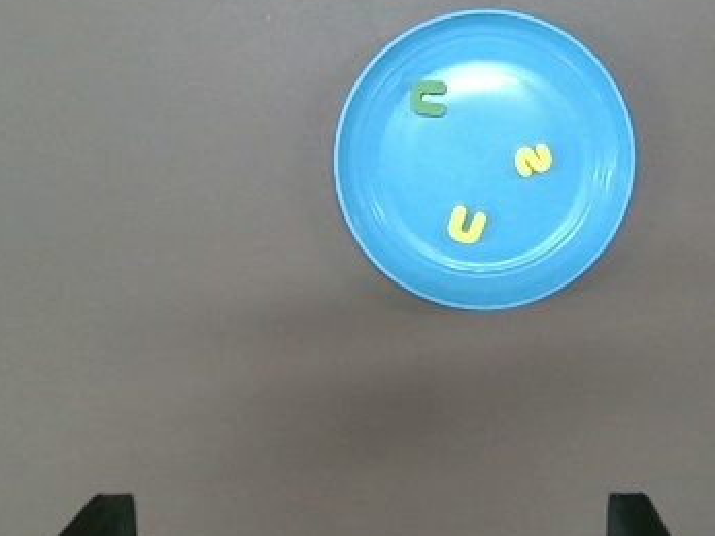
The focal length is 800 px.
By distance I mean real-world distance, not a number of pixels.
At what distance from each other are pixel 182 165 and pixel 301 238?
9.5 centimetres

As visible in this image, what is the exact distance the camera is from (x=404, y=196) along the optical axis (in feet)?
1.772

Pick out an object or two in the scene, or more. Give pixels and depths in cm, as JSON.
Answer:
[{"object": "blue plate", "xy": [380, 147], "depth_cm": 53.3}]

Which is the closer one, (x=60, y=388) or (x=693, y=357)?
(x=693, y=357)

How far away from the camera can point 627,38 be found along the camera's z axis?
0.514 meters

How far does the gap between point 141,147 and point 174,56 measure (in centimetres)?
6.6

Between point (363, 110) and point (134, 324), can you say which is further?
point (134, 324)

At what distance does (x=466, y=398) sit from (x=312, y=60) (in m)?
0.259

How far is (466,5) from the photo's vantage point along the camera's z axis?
20.41 inches

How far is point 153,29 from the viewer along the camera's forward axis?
1.769ft

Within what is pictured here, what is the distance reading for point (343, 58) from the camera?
20.97 inches

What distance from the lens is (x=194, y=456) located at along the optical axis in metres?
0.598

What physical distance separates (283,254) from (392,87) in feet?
0.454

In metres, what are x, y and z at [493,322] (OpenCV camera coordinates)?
(0.096, 0.038, 0.560)

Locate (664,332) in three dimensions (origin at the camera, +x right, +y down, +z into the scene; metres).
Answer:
(0.217, 0.046, 0.551)

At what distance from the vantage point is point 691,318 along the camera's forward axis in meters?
0.548

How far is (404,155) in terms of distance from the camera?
53.5 cm
